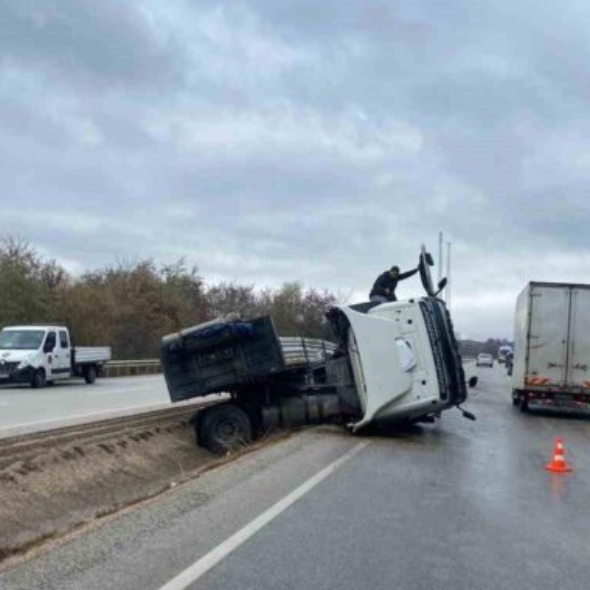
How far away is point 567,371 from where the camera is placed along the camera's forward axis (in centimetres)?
2500

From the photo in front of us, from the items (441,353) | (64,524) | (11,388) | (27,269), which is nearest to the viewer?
(64,524)

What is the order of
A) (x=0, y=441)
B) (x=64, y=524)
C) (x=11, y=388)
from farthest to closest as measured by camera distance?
(x=11, y=388), (x=0, y=441), (x=64, y=524)

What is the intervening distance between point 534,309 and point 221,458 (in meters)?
12.0

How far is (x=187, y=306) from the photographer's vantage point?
73.0 meters

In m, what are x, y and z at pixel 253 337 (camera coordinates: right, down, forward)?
(-0.74, 0.78, 16.63)

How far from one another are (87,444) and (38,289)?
34.5 metres

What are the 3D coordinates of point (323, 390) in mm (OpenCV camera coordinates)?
(561, 1872, 17968)

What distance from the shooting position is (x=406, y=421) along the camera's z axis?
18.9 metres

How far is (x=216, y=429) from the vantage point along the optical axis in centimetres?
1774

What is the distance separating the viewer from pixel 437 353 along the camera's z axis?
1698 centimetres

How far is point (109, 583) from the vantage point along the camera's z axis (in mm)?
6319

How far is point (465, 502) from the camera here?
33.8 feet

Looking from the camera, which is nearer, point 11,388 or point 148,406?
point 148,406

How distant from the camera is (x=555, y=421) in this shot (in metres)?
24.3

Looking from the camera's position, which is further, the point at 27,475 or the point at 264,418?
the point at 264,418

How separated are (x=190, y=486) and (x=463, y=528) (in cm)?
363

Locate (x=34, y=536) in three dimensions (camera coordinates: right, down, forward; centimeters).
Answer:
(-291, 271, 1026)

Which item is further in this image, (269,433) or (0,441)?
(269,433)

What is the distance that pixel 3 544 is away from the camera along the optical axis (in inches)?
384

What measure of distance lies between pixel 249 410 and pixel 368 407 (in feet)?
7.92

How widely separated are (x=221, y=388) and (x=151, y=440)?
1.56m

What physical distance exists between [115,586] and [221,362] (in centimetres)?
1046
